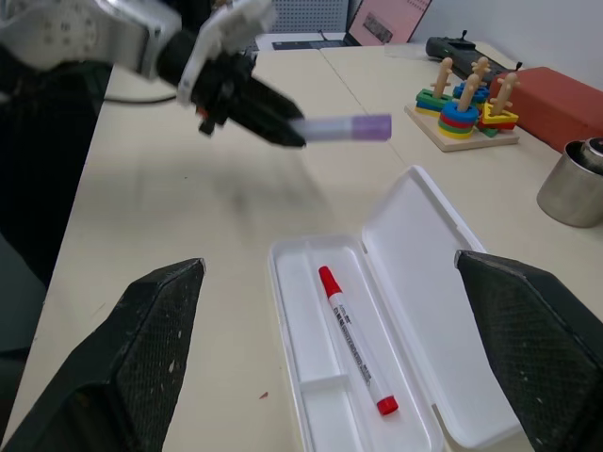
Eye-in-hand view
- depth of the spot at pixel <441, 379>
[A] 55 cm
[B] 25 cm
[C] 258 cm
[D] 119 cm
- B
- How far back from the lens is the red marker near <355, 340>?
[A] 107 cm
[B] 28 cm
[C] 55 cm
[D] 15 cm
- B
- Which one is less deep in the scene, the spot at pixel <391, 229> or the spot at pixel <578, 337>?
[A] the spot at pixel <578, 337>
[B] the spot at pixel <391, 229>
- A
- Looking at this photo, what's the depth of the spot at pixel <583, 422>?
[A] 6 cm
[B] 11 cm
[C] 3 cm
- A
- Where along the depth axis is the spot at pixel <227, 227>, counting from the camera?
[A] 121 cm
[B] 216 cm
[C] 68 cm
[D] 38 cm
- D
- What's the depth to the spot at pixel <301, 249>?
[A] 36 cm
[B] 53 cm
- A
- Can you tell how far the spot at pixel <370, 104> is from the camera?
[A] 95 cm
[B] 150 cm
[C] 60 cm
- C
